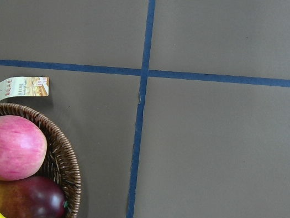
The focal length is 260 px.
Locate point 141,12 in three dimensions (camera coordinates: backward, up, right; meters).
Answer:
(-0.384, 0.143, -0.005)

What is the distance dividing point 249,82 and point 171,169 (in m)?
0.164

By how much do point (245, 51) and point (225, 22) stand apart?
0.168ft

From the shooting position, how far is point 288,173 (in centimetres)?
35.0

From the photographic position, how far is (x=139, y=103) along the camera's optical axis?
37.6cm

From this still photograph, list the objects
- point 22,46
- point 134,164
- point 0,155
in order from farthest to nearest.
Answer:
point 22,46, point 134,164, point 0,155

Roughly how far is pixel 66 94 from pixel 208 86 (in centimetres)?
21.1

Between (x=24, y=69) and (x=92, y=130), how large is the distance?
0.146 meters

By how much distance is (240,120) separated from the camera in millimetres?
360

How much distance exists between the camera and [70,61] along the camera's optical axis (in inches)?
15.39

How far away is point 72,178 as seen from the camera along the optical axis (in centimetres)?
34.9

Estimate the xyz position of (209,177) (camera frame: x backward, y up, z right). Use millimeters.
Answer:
(-360, -97, 90)

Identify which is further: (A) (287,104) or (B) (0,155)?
(A) (287,104)

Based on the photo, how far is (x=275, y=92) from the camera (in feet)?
1.172

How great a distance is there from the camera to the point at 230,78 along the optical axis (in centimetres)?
36.5

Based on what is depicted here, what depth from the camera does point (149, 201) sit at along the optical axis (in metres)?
0.366

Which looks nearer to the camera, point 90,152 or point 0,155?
point 0,155

